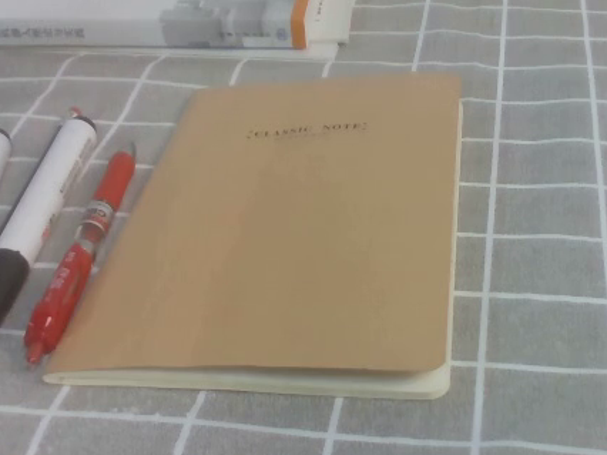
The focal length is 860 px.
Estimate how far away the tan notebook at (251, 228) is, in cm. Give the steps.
True size ~ 13.7 cm
Opposite edges: (126, 224), (456, 237)
Apparent size = sqrt((456 - 126)**2 + (237 - 224)**2) = 330 px
Depth = focal length * true size / apparent size = 860 * 13.7 / 330 = 35.7 cm
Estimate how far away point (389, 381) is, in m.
0.288
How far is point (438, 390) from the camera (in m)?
0.288
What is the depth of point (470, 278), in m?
0.333
